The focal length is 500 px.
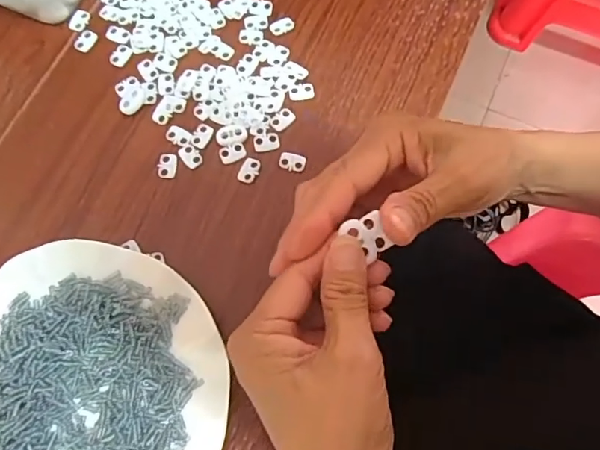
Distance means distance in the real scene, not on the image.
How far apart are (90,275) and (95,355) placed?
5.1cm

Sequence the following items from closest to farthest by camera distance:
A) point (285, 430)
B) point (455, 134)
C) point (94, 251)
point (285, 430), point (455, 134), point (94, 251)

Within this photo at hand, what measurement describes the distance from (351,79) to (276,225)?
0.132 m

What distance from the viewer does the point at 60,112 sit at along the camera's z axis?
38.2 cm

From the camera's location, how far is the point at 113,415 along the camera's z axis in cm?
30.7

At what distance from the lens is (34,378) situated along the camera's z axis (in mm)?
309

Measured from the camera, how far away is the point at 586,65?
100.8cm

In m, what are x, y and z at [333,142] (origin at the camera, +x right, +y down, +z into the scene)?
(0.025, -0.062, 0.371)

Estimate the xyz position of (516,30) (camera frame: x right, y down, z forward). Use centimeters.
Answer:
(41.9, -37.6, 97.1)

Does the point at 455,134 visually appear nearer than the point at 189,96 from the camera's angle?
Yes

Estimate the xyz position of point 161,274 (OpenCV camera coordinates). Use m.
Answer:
(-0.089, 0.032, 0.321)

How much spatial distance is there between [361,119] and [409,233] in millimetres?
173

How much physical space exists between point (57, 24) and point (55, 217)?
0.163m

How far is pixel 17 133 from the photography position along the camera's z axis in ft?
1.239

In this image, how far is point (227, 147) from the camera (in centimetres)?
36.7

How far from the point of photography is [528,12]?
94.0 centimetres

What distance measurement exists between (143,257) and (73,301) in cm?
5.2

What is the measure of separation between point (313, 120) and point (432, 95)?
0.093 metres

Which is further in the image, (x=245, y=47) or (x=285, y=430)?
(x=245, y=47)

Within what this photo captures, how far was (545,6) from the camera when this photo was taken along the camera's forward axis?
0.910 metres

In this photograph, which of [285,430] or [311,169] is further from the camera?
[311,169]

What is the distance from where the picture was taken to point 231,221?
0.353m

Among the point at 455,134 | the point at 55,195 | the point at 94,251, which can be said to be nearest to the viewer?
the point at 455,134
